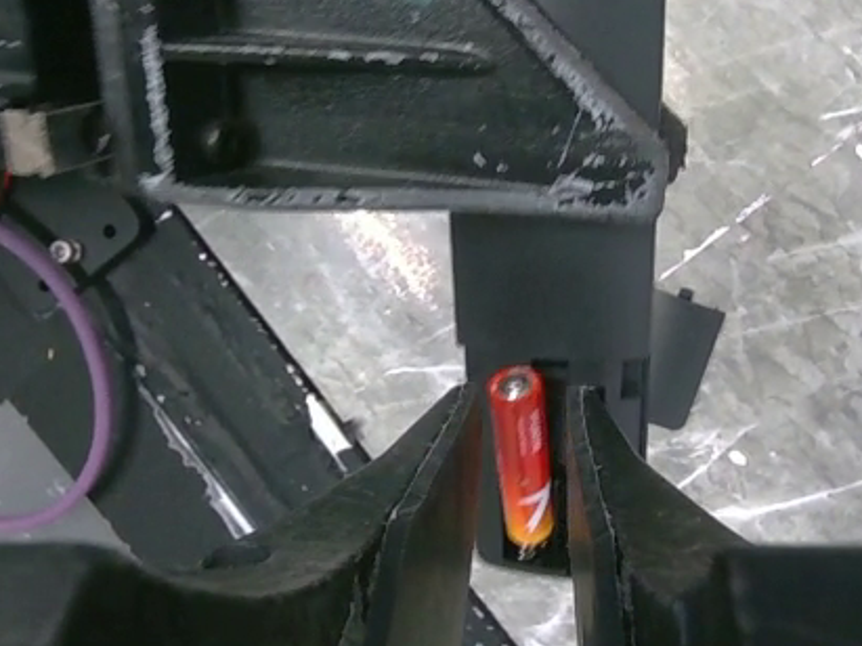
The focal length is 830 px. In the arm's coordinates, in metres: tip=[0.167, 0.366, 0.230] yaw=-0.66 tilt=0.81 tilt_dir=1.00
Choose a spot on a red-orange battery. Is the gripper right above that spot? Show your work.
Red-orange battery: pixel (516, 391)
Spot straight below the gripper: (525, 394)
Error right in the image ≈ -0.001 m
Error up in the image ≈ 0.000 m
Image right, in the arm's axes = (cos(yaw), sin(yaw)) = (cos(-0.66), sin(-0.66)) = (0.790, -0.613)
Image up, in the arm's axes = (-sin(yaw), cos(yaw)) = (0.613, 0.790)
Move = error right · image right + error up · image up = -0.001 · (0.790, -0.613) + 0.000 · (0.613, 0.790) = (-0.001, 0.001) m
New position = tip + move = (0.167, 0.366) + (-0.001, 0.001) = (0.166, 0.367) m
Distance to move = √((-0.001)² + 0.001²) = 0.001 m
Lined up (within 0.02 m)? 0.001 < 0.02, so yes
